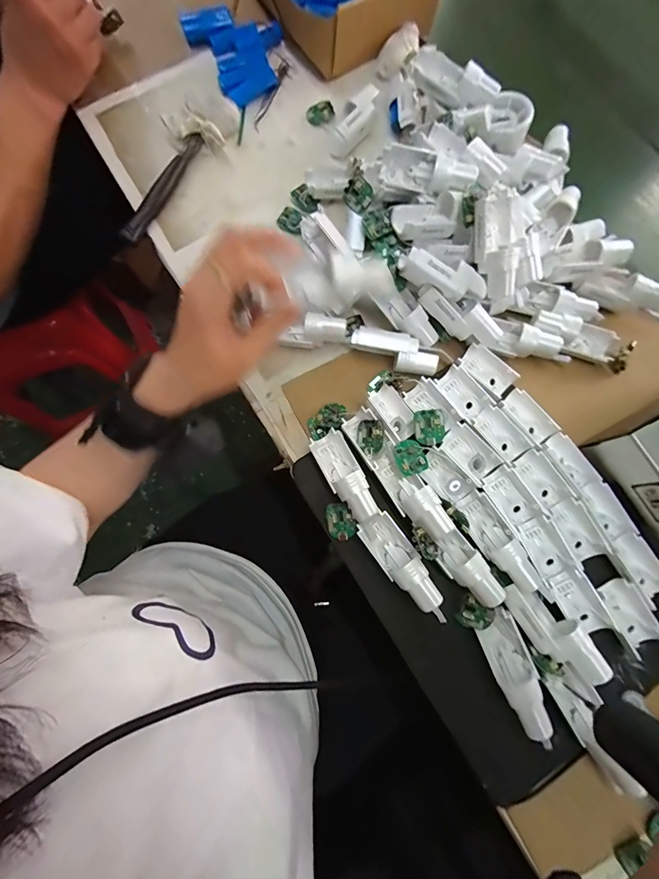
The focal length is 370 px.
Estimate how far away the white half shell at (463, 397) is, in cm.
37.8
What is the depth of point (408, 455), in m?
0.353
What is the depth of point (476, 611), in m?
0.325
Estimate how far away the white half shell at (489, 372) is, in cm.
38.4
